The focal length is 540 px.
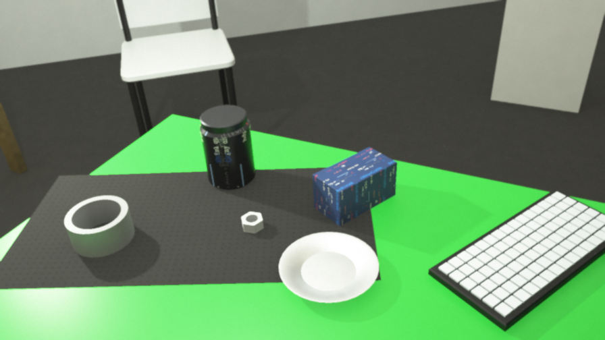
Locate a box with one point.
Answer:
(354,185)

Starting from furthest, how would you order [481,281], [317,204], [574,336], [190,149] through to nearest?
[190,149] > [317,204] > [481,281] > [574,336]

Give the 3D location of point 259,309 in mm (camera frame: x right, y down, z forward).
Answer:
(-58, 190, 732)

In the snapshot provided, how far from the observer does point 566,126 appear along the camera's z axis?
245.9 centimetres

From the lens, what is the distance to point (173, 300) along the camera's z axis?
75.4 centimetres

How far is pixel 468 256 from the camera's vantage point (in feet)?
2.537

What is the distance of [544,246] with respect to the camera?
78.5cm

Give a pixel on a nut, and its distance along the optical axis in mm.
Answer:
(252, 222), 887 mm

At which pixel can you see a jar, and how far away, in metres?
[227,146], 0.911 metres

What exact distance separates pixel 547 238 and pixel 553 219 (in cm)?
4.7

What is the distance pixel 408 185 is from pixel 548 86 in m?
1.917

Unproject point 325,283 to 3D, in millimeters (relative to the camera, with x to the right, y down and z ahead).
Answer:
(32, 160, 760)

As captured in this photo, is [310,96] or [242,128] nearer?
[242,128]

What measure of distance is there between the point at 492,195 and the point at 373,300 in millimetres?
321

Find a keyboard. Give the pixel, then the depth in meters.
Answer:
(524, 258), 0.764 meters

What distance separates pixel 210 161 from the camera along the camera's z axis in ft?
3.079

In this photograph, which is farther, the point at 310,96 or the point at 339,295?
the point at 310,96

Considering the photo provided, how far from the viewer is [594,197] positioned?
2.020 meters

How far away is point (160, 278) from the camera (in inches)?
31.09

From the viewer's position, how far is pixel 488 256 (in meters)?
0.771

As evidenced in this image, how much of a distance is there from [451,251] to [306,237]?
0.218m
